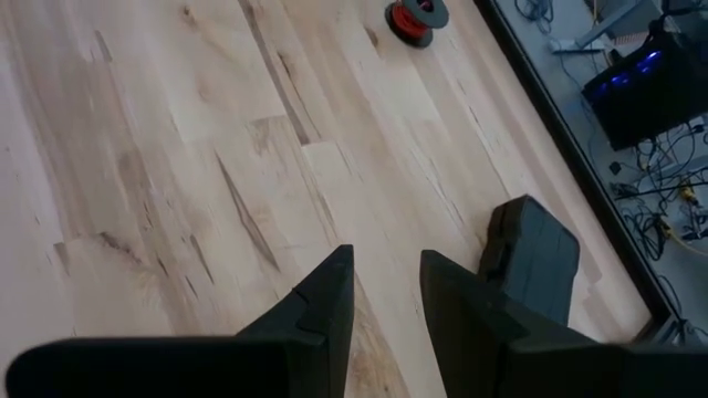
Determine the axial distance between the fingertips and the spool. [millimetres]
350
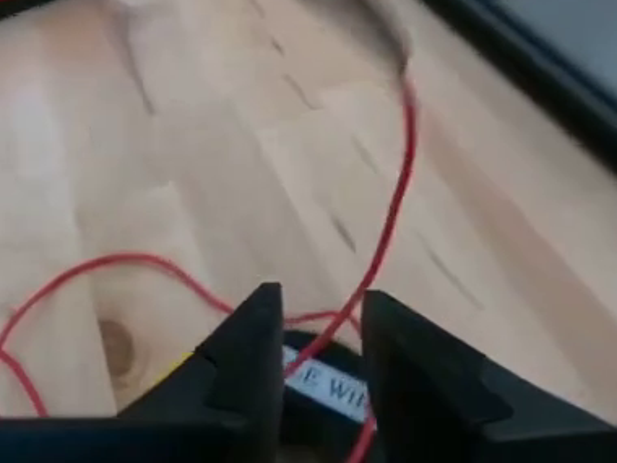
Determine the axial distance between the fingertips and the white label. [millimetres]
18
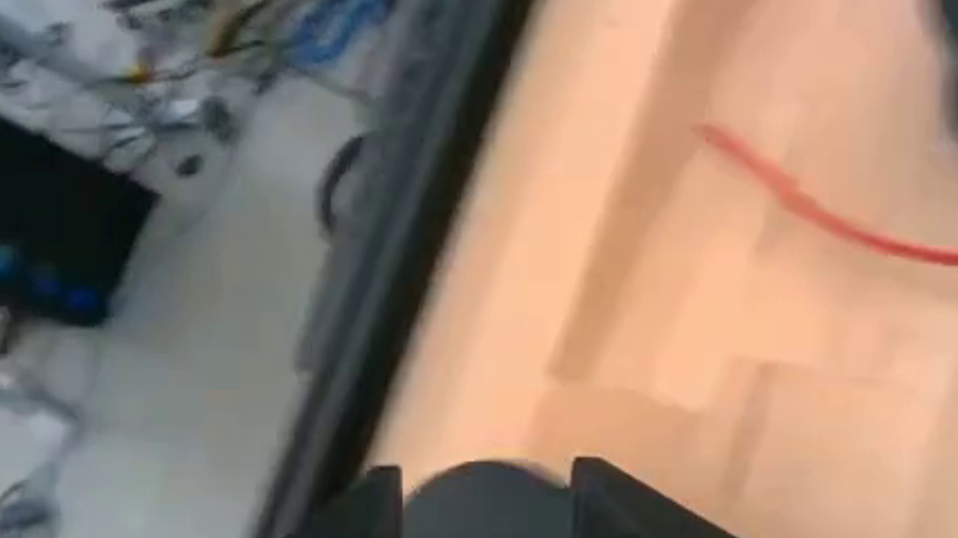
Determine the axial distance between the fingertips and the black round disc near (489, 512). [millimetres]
40
